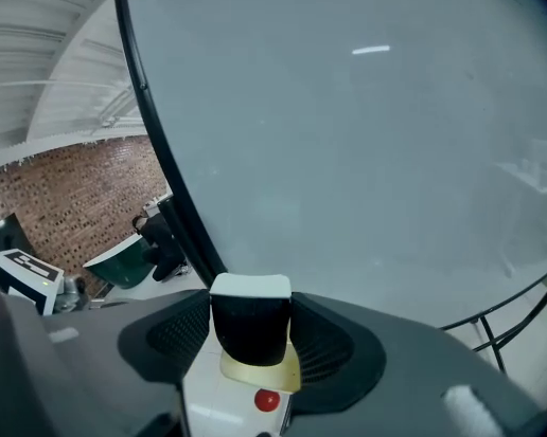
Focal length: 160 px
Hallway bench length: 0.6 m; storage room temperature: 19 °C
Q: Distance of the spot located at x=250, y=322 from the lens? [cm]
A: 8.2 cm.
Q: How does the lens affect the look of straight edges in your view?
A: They look curved, like a fisheye view
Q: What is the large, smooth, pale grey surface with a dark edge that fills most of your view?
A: A whiteboard
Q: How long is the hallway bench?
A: 0.6 m
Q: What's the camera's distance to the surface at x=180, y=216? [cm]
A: 14.6 cm.
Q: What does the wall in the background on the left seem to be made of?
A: Brick
